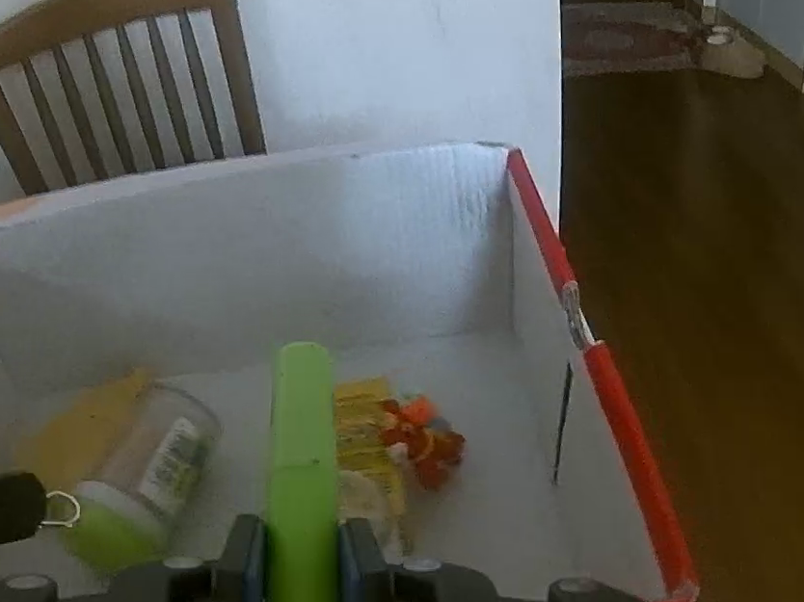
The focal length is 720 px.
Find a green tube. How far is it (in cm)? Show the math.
Location: (300, 493)
Edge pixels: (267, 497), (336, 497)
Size in pixels = 336 − 267 = 69 px
Physical size ≈ 1.4 cm
Distance from the camera = focal length × physical size / size in pixels = 720 × 1.4 / 69 = 14.6 cm
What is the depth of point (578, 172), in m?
1.721
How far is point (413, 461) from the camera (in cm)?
28.6
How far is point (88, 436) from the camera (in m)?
0.338
